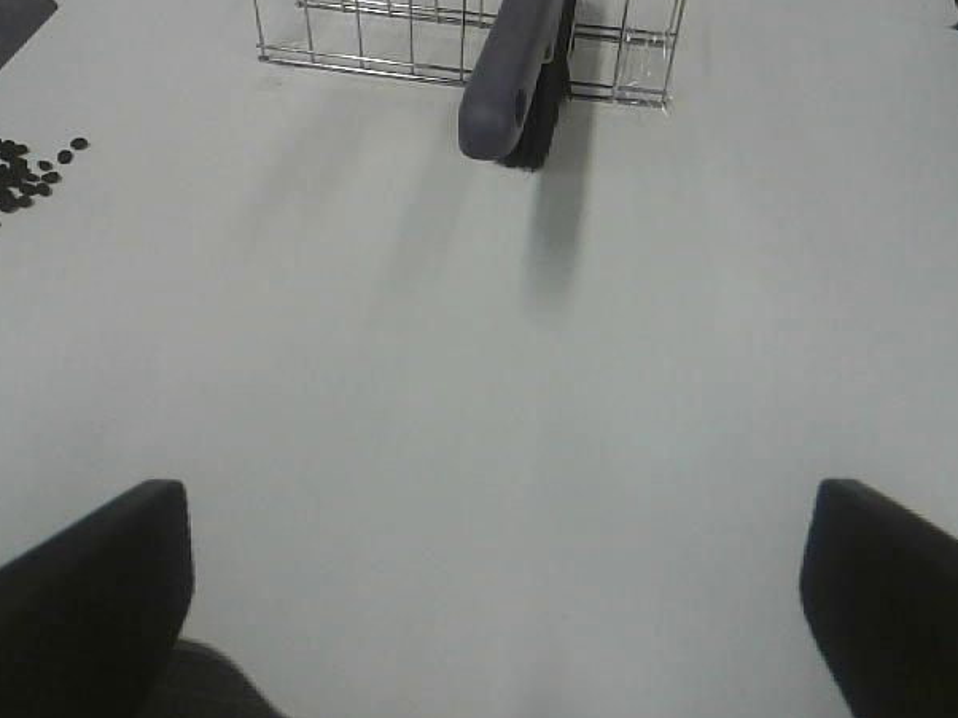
**Question:** How should I move, left or right, to get my gripper in line with the brush near (513,54)?
**Answer:** right

**Question:** quick one: wrist camera frame, up or down for the fingers to point at the brush near (513,54)
**Answer:** up

**Question:** Measured only along the gripper's pointing direction, how far away from the fingertips is the brush near (513,54), in cm?
**Answer:** 28.4

